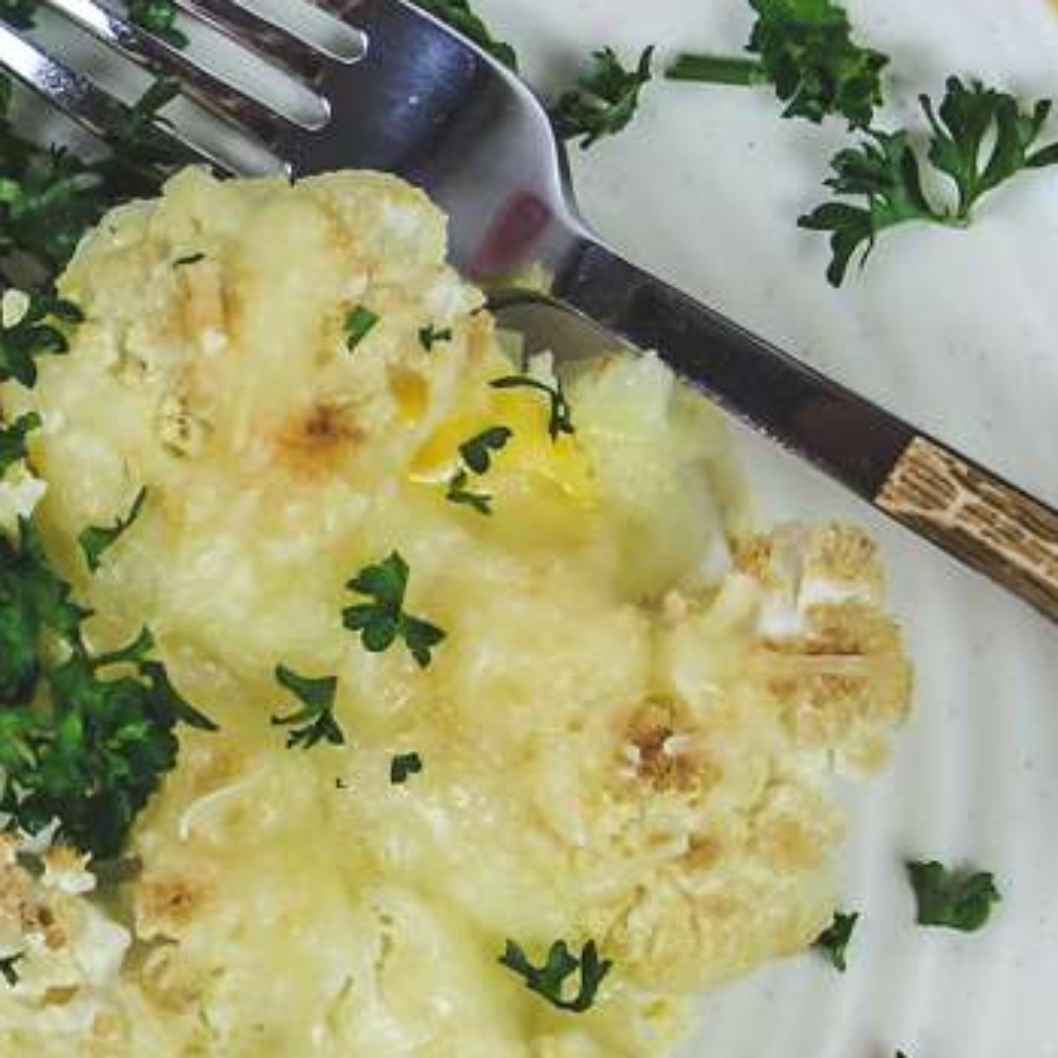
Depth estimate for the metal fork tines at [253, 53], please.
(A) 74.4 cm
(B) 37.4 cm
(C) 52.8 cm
(B)
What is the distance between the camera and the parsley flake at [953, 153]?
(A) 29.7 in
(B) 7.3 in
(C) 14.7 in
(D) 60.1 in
(C)
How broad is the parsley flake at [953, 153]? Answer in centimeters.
1.2 cm.
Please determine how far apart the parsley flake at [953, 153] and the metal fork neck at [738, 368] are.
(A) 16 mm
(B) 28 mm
(B)
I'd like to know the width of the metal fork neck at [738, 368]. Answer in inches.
0.3 in.
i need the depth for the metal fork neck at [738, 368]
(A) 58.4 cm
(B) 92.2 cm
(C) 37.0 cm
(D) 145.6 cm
(C)
